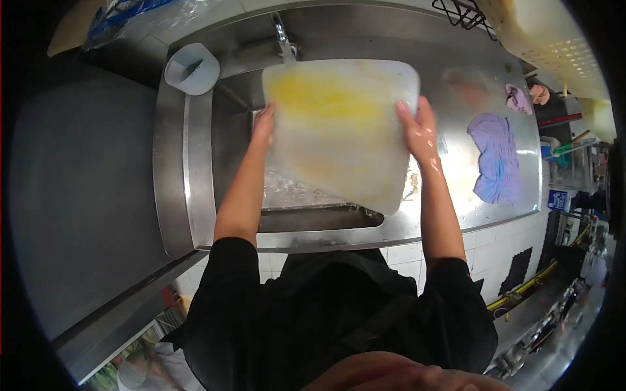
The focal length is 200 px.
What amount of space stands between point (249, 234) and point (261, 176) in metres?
0.154

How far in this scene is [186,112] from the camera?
0.552m

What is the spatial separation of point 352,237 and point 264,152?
335mm

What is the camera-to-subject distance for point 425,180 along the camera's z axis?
0.332 metres

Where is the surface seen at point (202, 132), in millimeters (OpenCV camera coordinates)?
(-368, -181, 559)

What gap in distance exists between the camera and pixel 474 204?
0.531 m

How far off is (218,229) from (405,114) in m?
0.397

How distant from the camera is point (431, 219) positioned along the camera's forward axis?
33.6 centimetres

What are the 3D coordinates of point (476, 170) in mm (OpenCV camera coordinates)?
(551, -61, 524)

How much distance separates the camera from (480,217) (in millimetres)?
527

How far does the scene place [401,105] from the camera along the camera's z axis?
0.301m

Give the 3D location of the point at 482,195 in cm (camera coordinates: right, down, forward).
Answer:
(57.8, 2.3, 51.9)

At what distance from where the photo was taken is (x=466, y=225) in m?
0.531

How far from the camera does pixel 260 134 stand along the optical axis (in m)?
0.469

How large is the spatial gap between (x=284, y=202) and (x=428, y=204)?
686 millimetres

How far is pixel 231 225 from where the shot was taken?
349mm
